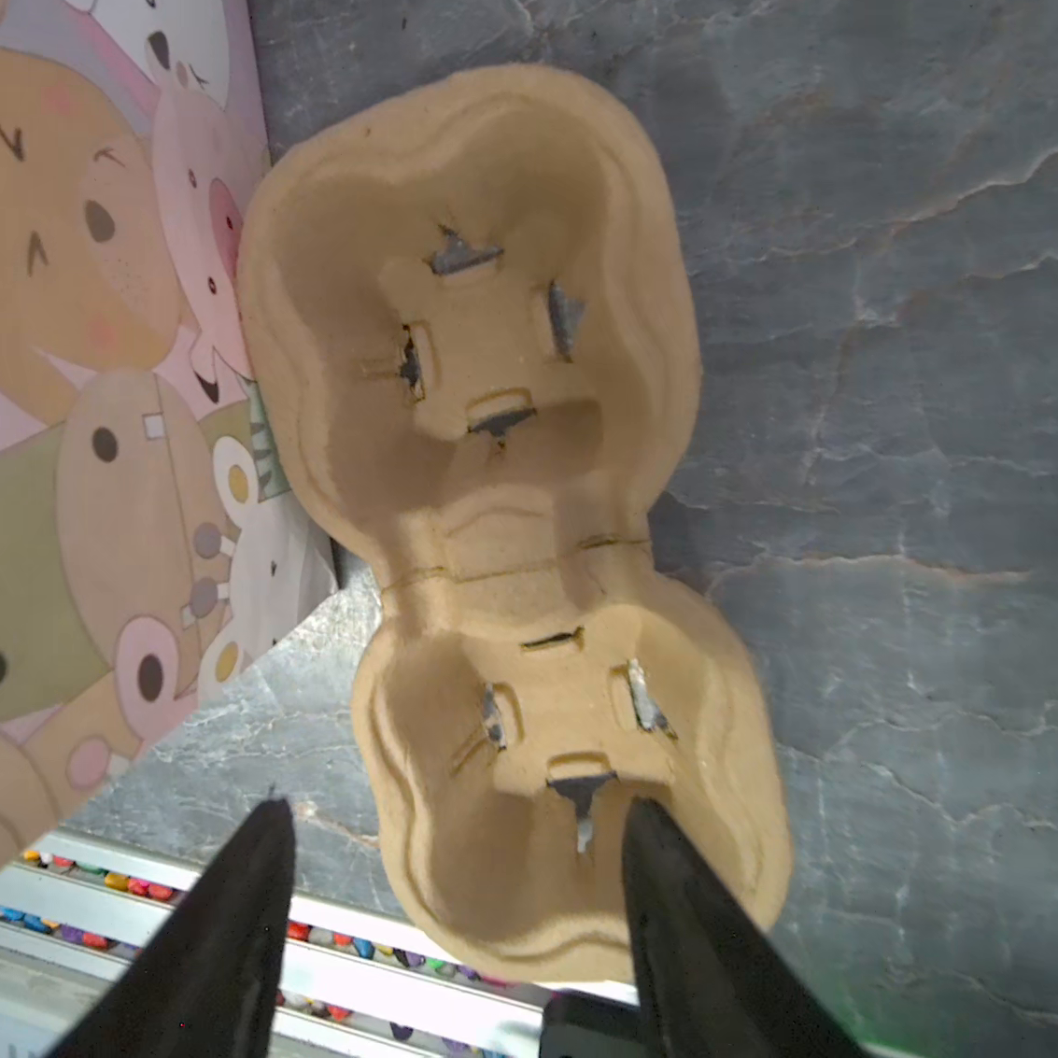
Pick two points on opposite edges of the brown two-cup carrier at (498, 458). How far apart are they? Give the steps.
Physical span ≈ 21.3 cm
Opposite edges: (418, 88), (612, 981)
Apparent span = sqrt((612 - 418)^2 + (981 - 88)^2) = 914 px
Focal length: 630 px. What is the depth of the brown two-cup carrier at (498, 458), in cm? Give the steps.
Depth = focal length * physical span / apparent span = 630 * 21.3 / 914 = 14.7 cm
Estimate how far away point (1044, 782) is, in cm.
17.4
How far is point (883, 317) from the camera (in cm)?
16.7
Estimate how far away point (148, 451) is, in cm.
12.6
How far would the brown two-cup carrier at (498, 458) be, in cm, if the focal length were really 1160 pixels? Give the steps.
Depth = focal length * physical span / apparent span = 1160 * 21.3 / 914 = 27.0 cm
